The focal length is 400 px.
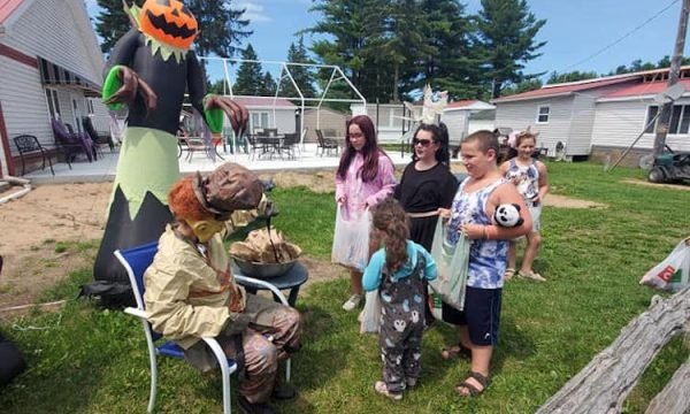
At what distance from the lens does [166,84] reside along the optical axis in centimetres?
319

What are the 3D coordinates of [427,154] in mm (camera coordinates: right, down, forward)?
(590, -376, 2887)

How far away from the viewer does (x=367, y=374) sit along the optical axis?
2.71m

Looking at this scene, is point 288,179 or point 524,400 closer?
point 524,400

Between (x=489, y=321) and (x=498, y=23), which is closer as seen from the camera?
(x=489, y=321)

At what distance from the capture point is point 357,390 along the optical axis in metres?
2.56

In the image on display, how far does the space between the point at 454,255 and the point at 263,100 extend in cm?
2764

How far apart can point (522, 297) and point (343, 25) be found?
108 ft

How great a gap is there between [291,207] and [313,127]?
25.4 meters

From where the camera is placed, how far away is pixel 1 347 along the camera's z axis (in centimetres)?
239

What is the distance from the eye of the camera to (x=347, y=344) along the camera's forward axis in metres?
3.06

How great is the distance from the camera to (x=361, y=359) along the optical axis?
113 inches

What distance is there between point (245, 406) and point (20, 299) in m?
2.82

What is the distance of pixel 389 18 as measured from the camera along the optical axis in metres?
31.3

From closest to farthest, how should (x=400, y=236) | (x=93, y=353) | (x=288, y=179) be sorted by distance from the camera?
1. (x=400, y=236)
2. (x=93, y=353)
3. (x=288, y=179)

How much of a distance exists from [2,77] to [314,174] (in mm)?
7291

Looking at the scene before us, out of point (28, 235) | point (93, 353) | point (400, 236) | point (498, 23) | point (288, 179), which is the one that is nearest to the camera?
point (400, 236)

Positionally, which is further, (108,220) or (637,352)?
(108,220)

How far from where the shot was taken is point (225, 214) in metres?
1.92

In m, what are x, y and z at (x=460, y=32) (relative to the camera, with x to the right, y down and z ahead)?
(10.16, -15.31, 35.34)

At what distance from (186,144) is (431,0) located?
28420mm

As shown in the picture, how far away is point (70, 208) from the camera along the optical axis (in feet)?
23.5

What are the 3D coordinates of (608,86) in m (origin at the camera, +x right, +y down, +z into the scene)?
(13.12, -5.98, 20.00)
